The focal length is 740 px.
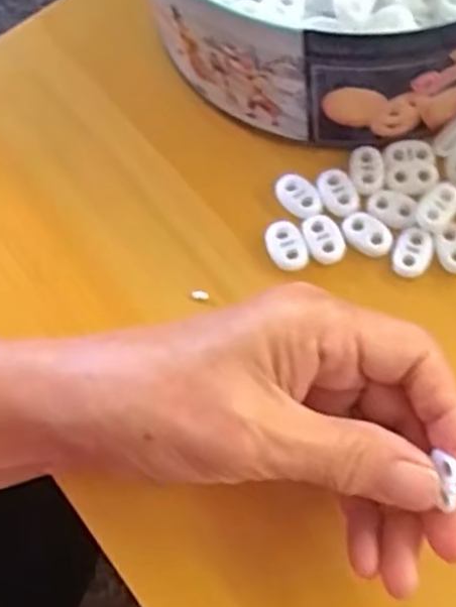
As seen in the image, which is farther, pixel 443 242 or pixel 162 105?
pixel 162 105

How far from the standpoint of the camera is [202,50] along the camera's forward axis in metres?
0.303

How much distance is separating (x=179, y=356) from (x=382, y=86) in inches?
5.29

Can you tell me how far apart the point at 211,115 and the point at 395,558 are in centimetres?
20.9

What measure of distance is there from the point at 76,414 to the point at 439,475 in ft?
0.379

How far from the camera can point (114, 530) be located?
0.290 m

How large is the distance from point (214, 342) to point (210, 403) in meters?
0.021

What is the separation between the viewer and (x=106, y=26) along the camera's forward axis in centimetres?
37.3

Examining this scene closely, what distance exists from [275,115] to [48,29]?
136 mm

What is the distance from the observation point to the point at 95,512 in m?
0.290

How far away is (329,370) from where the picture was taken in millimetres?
238

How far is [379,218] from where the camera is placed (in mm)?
309

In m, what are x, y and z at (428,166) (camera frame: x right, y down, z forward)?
(0.088, -0.060, 0.311)

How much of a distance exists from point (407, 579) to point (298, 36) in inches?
7.51

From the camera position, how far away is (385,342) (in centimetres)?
23.1

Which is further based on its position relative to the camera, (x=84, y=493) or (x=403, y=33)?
(x=84, y=493)

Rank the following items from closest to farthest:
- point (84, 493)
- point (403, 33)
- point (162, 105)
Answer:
point (403, 33), point (84, 493), point (162, 105)

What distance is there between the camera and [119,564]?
0.289m

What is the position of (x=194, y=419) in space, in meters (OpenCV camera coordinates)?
(-0.009, 0.034, 0.227)

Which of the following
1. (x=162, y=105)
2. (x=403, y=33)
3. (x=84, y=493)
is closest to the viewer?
(x=403, y=33)

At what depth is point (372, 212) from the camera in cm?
30.9

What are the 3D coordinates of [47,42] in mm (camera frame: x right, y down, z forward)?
(-87, -130, 374)
